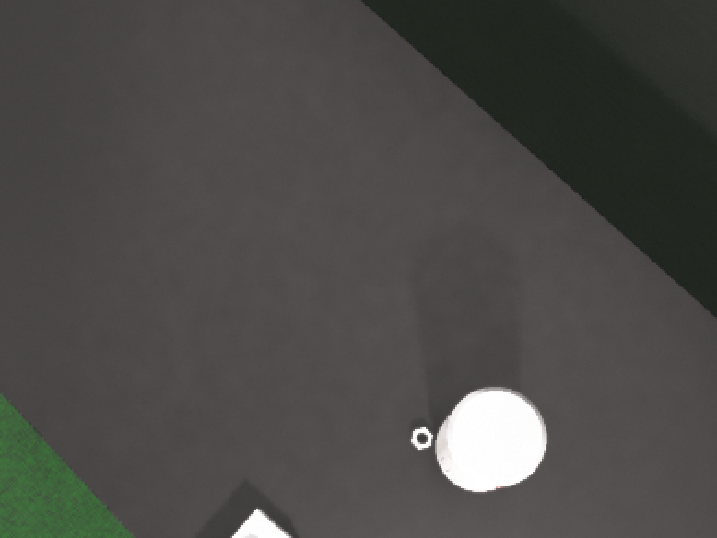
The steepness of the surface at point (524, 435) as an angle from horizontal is 0 deg.
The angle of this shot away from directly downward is 17 deg.
